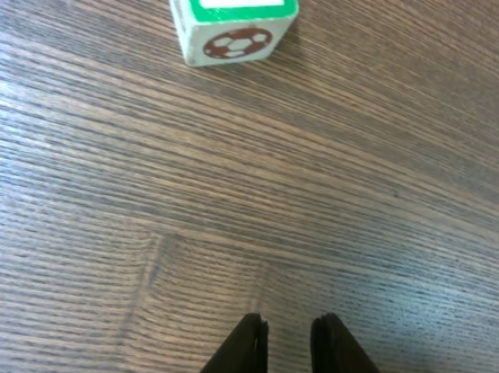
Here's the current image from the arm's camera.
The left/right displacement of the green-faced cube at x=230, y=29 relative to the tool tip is 0.017 m left.
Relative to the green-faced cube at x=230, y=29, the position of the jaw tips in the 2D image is lower.
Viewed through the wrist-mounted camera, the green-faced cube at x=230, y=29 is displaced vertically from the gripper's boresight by 0.071 m up.
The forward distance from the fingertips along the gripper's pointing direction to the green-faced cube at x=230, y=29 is 0.042 m.
